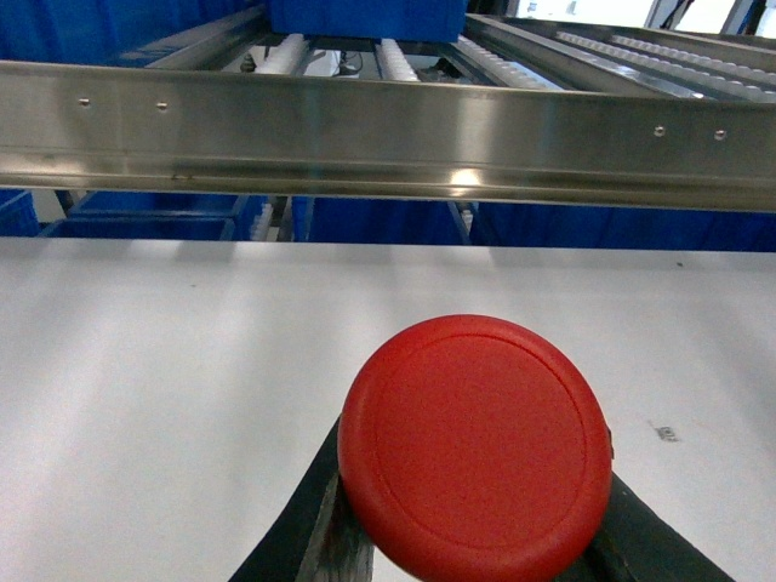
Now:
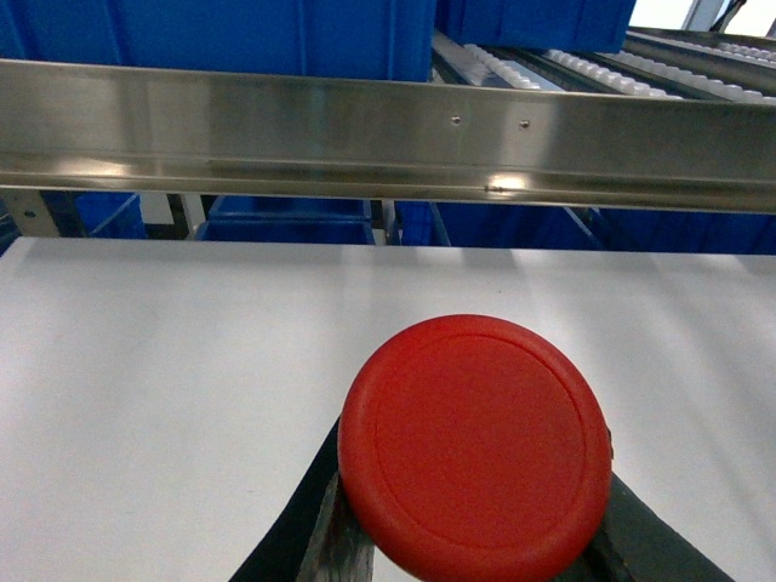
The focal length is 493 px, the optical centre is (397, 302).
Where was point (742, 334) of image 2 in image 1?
[604, 331]
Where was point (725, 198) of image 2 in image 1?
[572, 190]
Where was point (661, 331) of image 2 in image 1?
hidden
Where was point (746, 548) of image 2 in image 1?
hidden
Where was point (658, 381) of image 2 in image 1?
hidden
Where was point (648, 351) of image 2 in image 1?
hidden
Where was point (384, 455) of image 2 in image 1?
moved
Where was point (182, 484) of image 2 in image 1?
out of view
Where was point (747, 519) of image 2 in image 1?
hidden
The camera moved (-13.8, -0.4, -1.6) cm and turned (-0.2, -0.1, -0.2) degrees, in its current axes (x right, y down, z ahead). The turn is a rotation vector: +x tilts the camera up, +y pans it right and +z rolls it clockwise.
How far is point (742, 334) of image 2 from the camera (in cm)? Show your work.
In image 1: (604, 331)
Lens distortion: small
With the camera's turn undone = (604, 331) rotated by (0.2, 0.1, 0.2) degrees = (605, 330)
Shift in x = 605 - 742 = -137 px
Pixels from centre = 605 - 397 = 208 px
Depth = (focal length * move right - pixels from centre * move ahead) / shift = (493 * (-13.8) - 208 * (-1.6)) / (-137) = (-6803.4 - (-332.8)) / (-137) = -6470.6 / (-137) = 47.2 cm
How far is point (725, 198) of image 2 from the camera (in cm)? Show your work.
In image 1: (572, 190)
Lens distortion: small
With the camera's turn undone = (572, 190) rotated by (0.2, 0.1, 0.2) degrees = (574, 189)
Shift in x = 574 - 725 = -151 px
Pixels from centre = 574 - 397 = 177 px
Depth = (focal length * move right - pixels from centre * move ahead) / shift = (493 * (-13.8) - 177 * (-1.6)) / (-151) = (-6803.4 - (-283.2)) / (-151) = -6520.2 / (-151) = 43.2 cm
